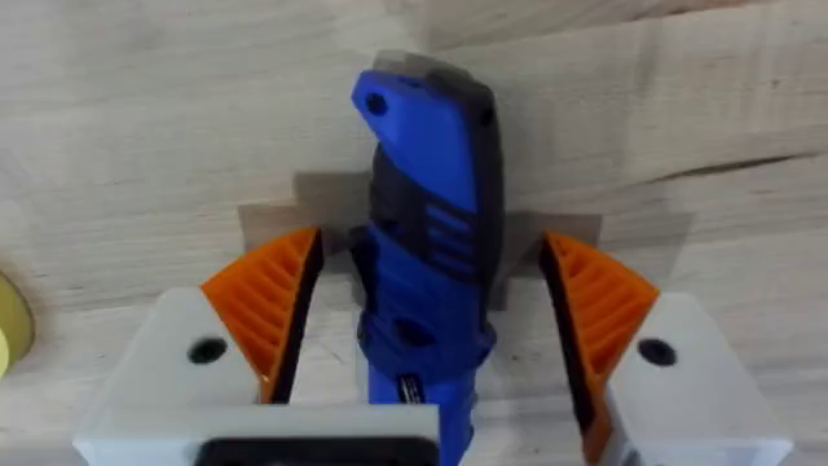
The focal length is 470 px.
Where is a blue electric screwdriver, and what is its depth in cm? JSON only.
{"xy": [427, 245], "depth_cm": 17.6}
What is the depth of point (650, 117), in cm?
18.1
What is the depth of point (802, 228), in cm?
20.4
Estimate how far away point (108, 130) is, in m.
0.183
